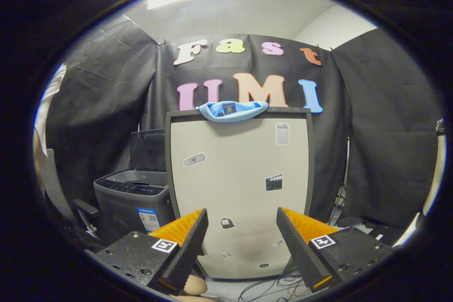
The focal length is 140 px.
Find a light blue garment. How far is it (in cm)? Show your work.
Pixel: (241, 111)
Edge pixels: (199, 111), (262, 111)
Apparent size = 262 - 199 = 63 px
Actual size ≈ 14.4 cm
Distance from the camera = focal length * actual size / apparent size = 140 * 14.4 / 63 = 32.0 cm
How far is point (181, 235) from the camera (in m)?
0.085
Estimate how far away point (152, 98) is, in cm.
73.8
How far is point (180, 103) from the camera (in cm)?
79.3
